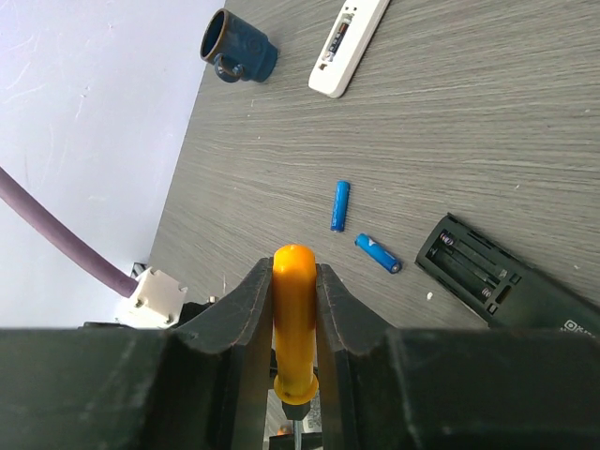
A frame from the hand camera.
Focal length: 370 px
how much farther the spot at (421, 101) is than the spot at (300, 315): 14.3 centimeters
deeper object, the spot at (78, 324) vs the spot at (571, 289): the spot at (78, 324)
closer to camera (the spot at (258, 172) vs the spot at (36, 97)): the spot at (258, 172)
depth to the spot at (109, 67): 64.6 centimeters
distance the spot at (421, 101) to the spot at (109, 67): 60.0 centimeters
